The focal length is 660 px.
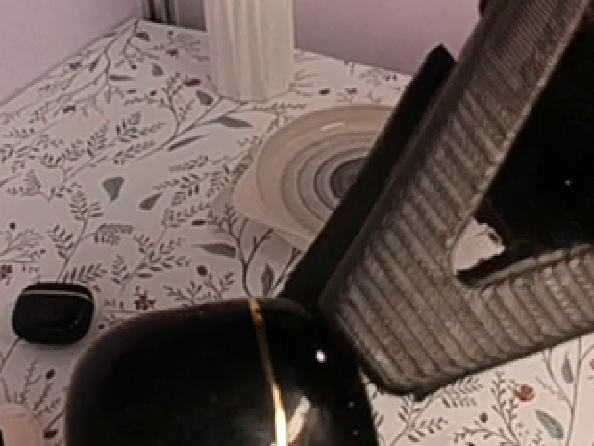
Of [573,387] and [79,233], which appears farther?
[79,233]

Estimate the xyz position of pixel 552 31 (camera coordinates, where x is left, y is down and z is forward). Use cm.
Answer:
(-3.1, -2.2, 7.2)

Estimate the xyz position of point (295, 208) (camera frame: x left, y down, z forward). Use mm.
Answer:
(1, -11, 485)

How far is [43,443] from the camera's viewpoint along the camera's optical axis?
335 mm

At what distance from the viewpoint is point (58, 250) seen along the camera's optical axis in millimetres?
465

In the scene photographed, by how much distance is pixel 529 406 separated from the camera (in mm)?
365

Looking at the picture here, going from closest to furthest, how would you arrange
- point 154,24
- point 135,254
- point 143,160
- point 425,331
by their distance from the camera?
point 425,331 → point 135,254 → point 143,160 → point 154,24

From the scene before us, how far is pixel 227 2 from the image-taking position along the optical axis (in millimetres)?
547

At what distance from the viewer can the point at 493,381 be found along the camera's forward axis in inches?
14.99

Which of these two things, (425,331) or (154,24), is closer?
(425,331)

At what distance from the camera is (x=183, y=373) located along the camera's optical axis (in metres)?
0.083

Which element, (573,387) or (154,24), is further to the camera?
(154,24)

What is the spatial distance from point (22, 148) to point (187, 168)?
6.47 inches

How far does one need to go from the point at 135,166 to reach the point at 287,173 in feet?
0.432

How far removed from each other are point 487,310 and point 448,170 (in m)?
0.017

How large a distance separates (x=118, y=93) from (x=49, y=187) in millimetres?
155

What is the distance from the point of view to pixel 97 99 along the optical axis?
626mm

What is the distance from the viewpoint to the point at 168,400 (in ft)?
0.267

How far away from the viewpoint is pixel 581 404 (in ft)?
1.193

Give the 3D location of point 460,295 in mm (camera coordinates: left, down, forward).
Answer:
(-19, 8, 74)

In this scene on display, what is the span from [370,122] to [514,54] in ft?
1.622

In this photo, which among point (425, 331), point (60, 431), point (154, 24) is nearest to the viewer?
point (425, 331)

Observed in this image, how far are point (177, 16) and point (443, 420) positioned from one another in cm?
61.5
